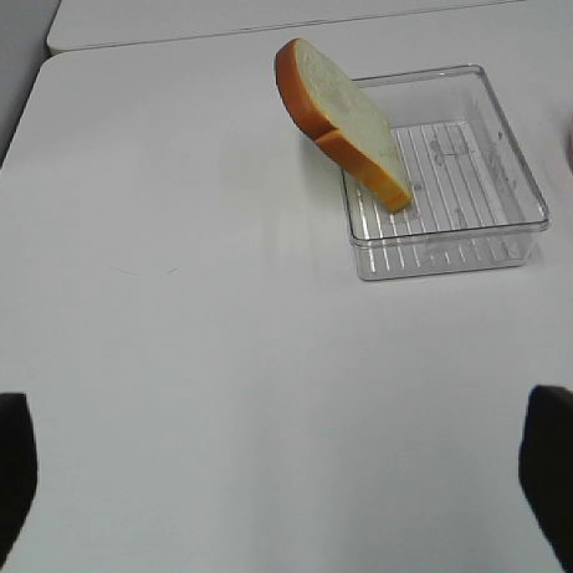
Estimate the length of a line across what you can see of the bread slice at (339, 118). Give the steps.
Real span ≈ 14.8 cm
Opposite edges: (276, 55), (411, 190)
Span in the image = √((411 − 276)² + (190 − 55)²) = 191 px
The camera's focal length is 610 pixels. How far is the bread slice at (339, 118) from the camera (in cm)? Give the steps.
Depth = focal length × real span ÷ span in the image = 610 × 14.8 ÷ 191 = 47.3 cm
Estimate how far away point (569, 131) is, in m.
0.531
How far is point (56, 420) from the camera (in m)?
0.400
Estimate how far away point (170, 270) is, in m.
0.473
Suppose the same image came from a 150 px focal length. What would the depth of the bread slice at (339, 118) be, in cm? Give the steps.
Depth = focal length × real span ÷ span in the image = 150 × 14.8 ÷ 191 = 11.6 cm
